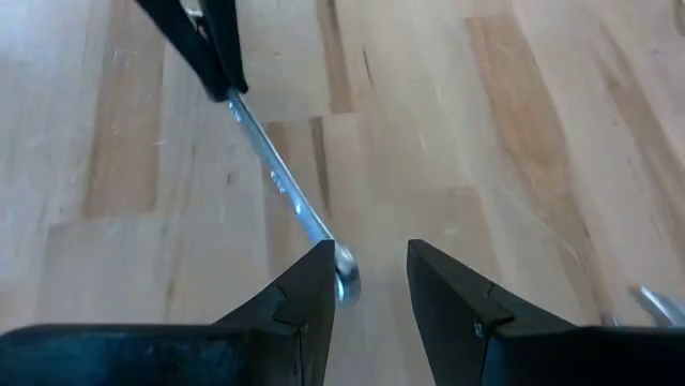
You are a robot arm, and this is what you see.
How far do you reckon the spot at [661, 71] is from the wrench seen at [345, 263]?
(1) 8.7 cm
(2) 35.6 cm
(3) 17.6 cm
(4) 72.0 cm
(3)
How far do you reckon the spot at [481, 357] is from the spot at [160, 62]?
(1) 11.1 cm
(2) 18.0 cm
(2)
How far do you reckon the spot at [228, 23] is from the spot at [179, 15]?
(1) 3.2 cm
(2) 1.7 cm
(2)
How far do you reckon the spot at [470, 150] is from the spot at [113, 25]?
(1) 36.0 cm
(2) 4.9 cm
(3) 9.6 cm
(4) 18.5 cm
(4)
